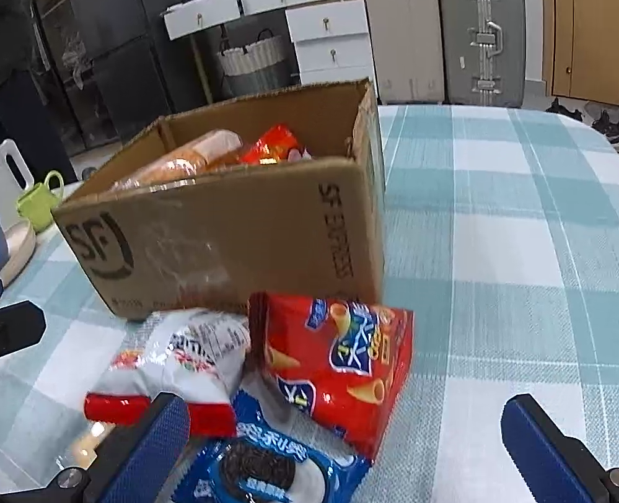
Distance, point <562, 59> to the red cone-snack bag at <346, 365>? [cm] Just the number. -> 286
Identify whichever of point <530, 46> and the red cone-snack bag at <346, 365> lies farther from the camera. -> point <530, 46>
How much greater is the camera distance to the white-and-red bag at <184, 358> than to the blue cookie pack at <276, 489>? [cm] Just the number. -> 3
